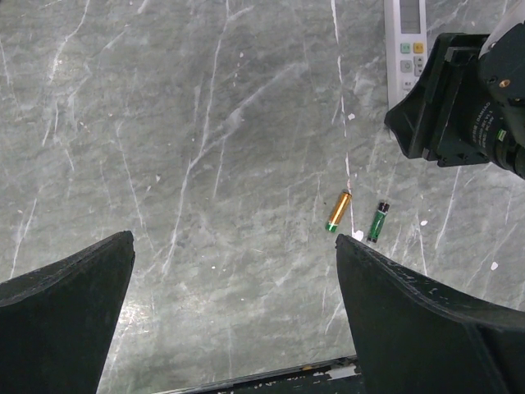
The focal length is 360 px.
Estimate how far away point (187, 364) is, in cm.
35.0
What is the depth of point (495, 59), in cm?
17.1
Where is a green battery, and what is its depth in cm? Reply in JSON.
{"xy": [382, 209], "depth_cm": 36.9}
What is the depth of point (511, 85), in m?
0.160
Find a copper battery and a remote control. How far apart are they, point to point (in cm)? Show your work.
Copper battery: pixel (344, 200), depth ≈ 36.1 cm
Remote control: pixel (399, 69), depth ≈ 35.3 cm
Offset in the image plane ≈ 14.2 cm
Depth offset = 36.1 - 35.3 = 0.8 cm
Straight-line distance = √(offset in the image plane² + depth offset²) = √(14.2² + 0.8²) = 14.2 cm
